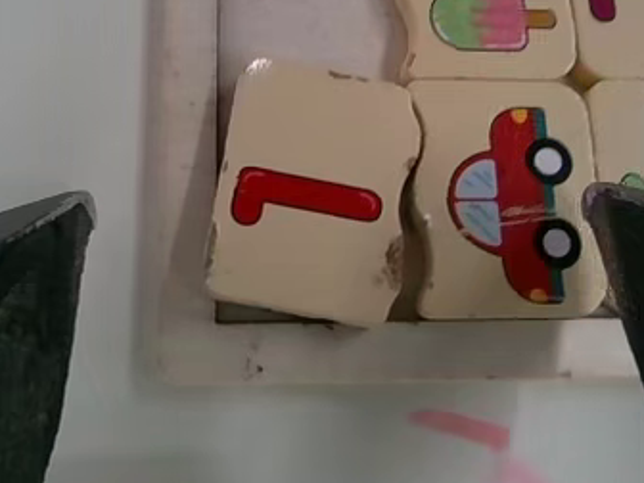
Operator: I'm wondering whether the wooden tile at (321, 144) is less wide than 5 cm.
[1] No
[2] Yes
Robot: [2]
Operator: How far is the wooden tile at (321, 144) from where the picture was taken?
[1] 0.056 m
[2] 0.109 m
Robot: [2]
